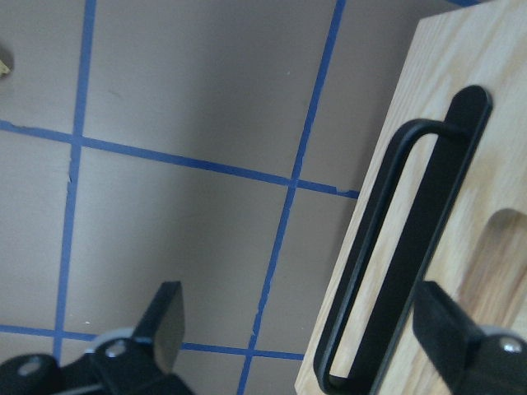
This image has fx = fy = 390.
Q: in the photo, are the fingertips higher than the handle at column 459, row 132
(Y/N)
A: N.
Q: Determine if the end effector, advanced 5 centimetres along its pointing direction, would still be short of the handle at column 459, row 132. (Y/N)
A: Y
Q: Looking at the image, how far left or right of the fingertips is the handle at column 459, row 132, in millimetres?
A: It comes to 97 millimetres to the right.
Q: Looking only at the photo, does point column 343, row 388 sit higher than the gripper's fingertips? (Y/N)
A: N.
